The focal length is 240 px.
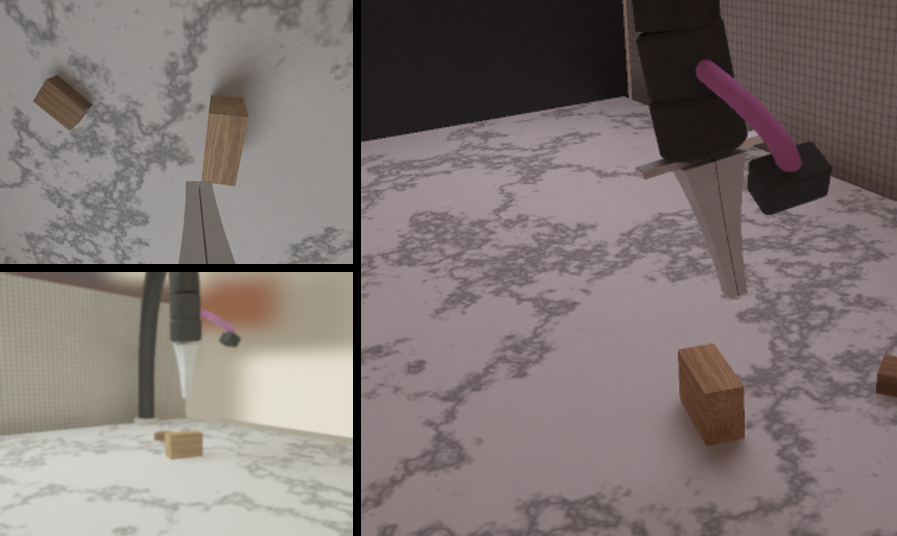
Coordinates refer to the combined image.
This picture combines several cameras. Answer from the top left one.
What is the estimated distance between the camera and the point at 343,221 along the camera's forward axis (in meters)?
0.277

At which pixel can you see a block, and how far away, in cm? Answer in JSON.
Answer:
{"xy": [224, 139], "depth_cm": 20.1}

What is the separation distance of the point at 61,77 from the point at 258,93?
8.11 inches

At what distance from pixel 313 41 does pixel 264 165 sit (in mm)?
131

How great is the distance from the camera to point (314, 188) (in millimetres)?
264

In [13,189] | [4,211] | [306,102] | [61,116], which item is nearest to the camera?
[306,102]

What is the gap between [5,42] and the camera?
0.248 m

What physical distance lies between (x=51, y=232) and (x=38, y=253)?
76mm

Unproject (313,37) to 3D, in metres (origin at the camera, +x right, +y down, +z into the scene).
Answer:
(0.116, -0.080, 0.199)

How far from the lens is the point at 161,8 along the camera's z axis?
0.685 feet

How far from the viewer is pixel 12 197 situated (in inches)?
14.14

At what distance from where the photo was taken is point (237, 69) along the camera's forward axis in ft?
0.725

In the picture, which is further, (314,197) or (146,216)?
(146,216)

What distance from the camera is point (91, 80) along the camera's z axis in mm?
251

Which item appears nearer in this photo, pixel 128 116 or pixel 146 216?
pixel 128 116

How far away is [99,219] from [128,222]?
46 millimetres

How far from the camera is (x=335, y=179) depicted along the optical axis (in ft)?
0.837

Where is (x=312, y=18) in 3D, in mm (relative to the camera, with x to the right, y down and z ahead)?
(111, -93, 193)
